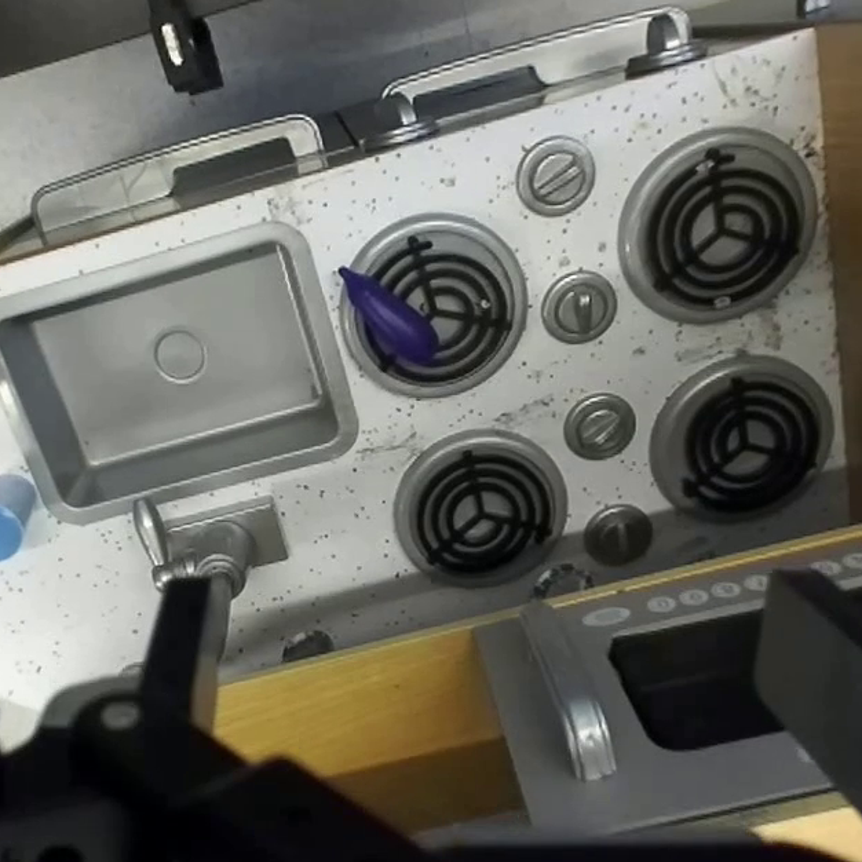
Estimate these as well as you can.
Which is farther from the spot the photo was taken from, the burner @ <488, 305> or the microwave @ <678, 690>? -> The burner is further away.
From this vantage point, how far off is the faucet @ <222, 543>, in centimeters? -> Roughly 75 cm.
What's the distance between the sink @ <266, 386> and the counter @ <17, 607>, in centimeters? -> roughly 27 cm
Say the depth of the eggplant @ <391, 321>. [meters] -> The camera is 0.71 m from the eggplant @ <391, 321>.
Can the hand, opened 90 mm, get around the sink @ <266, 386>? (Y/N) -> N
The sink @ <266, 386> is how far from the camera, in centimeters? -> Looks like 80 cm.
